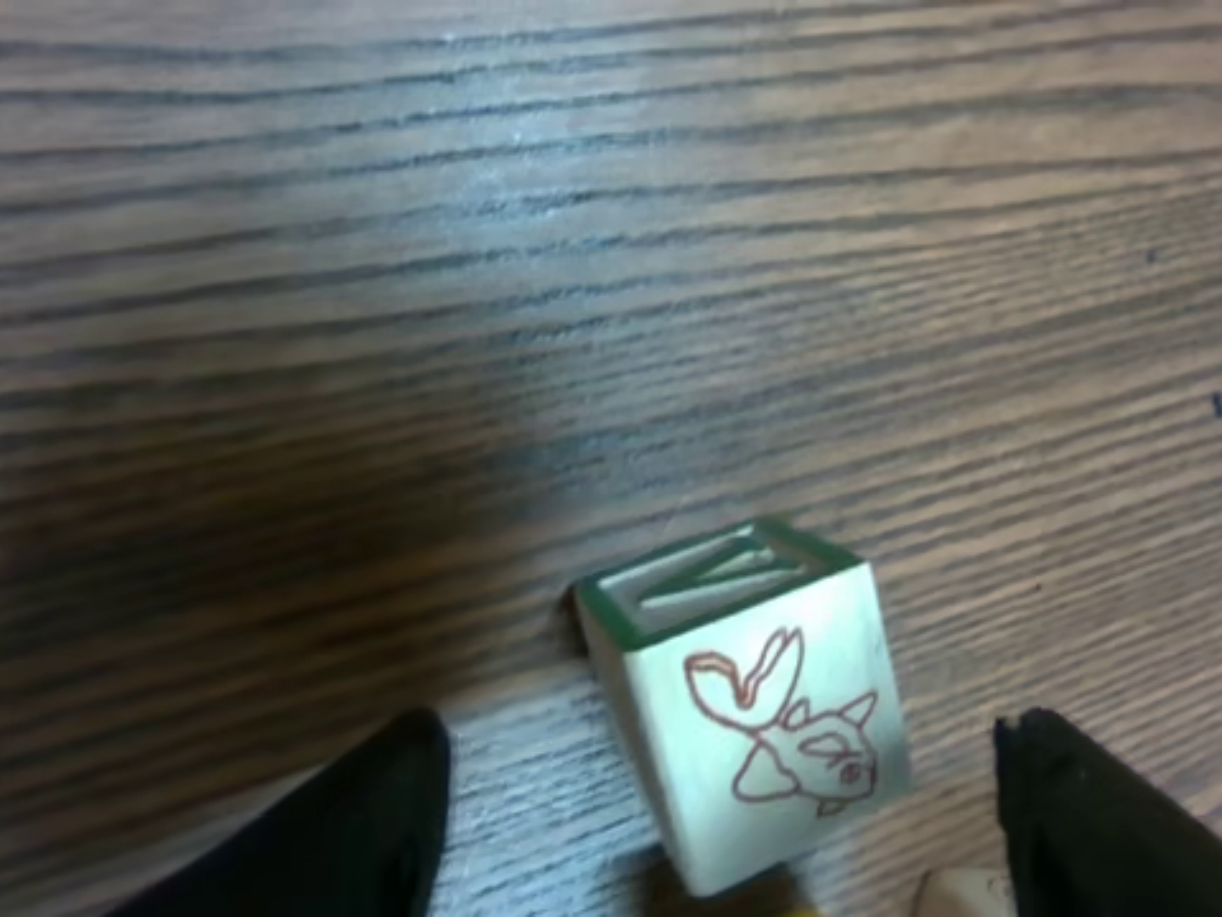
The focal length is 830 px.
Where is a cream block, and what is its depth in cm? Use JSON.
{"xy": [754, 727], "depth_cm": 9.0}
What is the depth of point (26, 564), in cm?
9.0
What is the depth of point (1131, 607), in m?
0.147
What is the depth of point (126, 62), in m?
0.088
